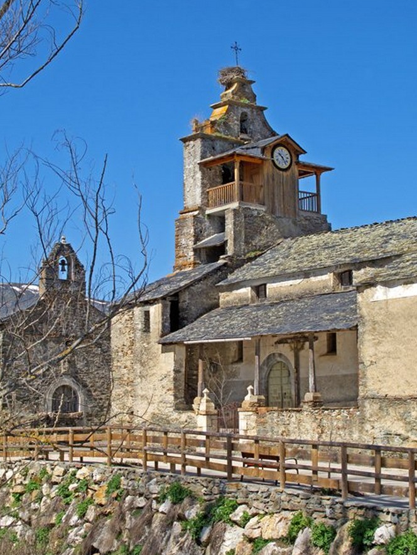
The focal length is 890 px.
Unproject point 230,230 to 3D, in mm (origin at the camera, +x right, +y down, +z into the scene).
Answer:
(804, -1737, 33140)

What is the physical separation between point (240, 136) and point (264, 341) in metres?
11.5

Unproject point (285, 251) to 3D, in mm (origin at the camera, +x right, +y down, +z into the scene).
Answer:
(2763, -937, 32104)

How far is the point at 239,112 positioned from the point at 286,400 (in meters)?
14.3

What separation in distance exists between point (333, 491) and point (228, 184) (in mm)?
21051

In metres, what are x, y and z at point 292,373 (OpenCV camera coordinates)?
(2.66, 3.03, 28.12)

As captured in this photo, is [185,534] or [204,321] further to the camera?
[204,321]

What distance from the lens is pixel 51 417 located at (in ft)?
97.8

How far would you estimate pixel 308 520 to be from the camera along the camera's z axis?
540 inches

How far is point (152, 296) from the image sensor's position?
1265 inches

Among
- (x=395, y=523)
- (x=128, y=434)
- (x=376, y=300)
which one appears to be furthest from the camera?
(x=376, y=300)

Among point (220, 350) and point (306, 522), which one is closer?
point (306, 522)

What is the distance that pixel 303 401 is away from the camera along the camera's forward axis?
24.0 m

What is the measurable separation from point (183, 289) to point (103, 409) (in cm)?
632

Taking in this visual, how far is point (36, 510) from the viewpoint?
1985cm

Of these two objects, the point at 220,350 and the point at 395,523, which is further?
the point at 220,350

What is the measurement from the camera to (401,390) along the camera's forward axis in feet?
70.0

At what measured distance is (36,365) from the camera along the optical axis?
8641 millimetres

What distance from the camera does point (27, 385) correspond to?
826cm

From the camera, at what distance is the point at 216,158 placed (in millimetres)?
34386

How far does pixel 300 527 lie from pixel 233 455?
8.98m

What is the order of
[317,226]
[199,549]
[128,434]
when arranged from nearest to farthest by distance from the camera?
[199,549] < [128,434] < [317,226]

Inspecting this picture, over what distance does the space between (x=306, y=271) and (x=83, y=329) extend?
20.6 metres
